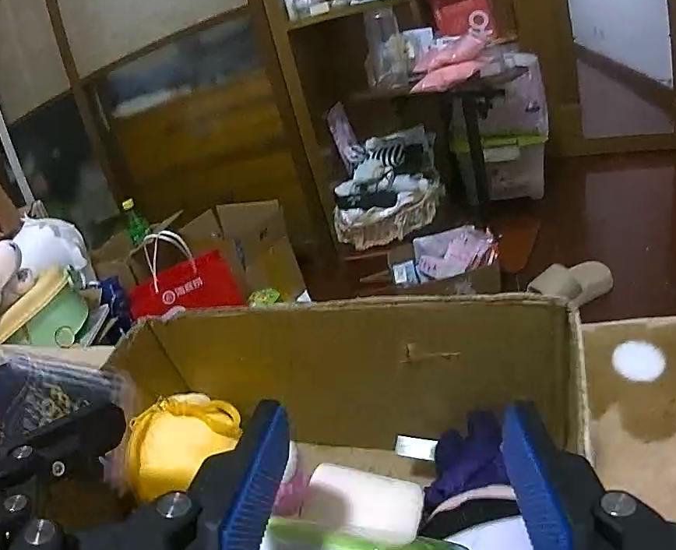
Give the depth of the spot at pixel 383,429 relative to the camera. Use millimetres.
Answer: Estimated at 252 mm.
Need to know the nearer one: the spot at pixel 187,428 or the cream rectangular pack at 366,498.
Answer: Pretty sure it's the cream rectangular pack at 366,498.
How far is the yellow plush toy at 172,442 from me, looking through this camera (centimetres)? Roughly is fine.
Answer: The depth is 24 cm.
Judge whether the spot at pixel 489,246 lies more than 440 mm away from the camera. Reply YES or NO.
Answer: YES
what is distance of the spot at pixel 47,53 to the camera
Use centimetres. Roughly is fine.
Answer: About 121 cm from the camera.
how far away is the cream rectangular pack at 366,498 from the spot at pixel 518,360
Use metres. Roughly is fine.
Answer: About 0.09 m, straight-line.
